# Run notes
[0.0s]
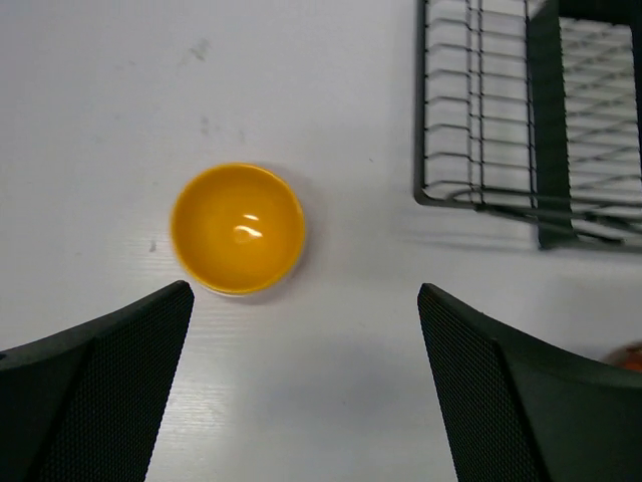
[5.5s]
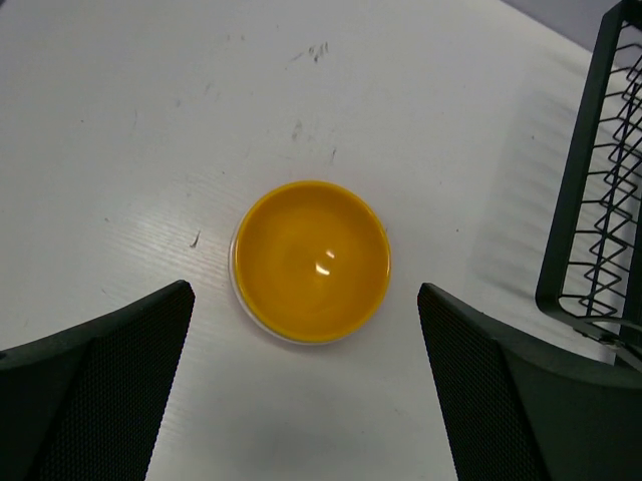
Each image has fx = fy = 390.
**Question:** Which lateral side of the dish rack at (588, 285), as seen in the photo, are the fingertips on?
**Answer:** left

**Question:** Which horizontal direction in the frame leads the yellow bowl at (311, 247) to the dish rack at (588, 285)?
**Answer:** right

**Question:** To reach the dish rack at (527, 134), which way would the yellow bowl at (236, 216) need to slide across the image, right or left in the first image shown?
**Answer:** right

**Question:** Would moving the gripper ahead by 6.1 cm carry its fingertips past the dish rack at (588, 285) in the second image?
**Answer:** no

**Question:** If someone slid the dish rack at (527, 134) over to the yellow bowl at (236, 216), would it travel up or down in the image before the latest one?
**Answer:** down

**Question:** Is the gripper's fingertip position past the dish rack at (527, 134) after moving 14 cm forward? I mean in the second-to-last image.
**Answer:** no

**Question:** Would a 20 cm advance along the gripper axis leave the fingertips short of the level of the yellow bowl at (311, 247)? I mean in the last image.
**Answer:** no

